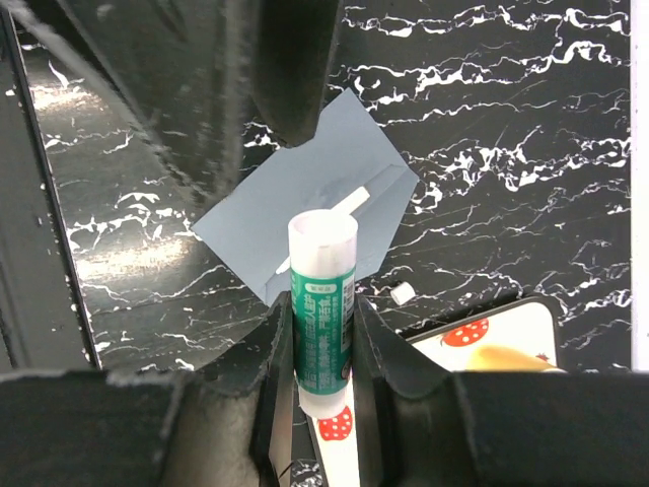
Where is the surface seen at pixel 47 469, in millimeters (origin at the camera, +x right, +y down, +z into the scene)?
(-21, 17, 30)

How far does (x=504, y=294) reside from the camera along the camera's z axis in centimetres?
51.6

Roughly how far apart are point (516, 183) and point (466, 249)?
10.7cm

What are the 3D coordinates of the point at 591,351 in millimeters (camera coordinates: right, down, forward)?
(387, 152, 577)

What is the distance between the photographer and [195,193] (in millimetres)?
90

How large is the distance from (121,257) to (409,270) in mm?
308

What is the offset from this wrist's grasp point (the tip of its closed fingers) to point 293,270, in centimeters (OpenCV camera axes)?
(-0.8, -1.3, -3.5)

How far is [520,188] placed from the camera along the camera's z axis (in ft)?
1.648

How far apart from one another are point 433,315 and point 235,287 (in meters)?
0.241

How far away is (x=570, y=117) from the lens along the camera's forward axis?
0.512m

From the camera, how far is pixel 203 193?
3.54 inches

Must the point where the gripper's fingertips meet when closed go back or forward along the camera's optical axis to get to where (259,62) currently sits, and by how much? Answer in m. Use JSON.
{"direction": "back", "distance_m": 0.026}

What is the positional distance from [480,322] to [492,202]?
152mm

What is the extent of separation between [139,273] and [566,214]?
52.9cm

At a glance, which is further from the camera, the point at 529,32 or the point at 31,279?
the point at 529,32

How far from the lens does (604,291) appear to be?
56.9cm

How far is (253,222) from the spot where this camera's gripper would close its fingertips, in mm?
270

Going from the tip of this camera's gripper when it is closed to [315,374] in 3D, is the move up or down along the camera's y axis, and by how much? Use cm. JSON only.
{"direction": "down", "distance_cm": 2.1}

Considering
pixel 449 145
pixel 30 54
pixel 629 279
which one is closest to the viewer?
pixel 30 54

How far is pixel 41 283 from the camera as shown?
359mm

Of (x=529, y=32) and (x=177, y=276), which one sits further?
(x=529, y=32)

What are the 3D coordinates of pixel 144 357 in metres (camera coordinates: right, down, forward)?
(-0.184, 0.110, 0.395)

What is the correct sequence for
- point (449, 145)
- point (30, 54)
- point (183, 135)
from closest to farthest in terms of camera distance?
point (183, 135)
point (30, 54)
point (449, 145)

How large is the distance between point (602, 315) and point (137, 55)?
0.677m

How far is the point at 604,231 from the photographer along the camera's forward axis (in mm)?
555

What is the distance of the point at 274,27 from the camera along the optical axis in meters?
0.117

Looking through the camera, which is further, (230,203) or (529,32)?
(529,32)
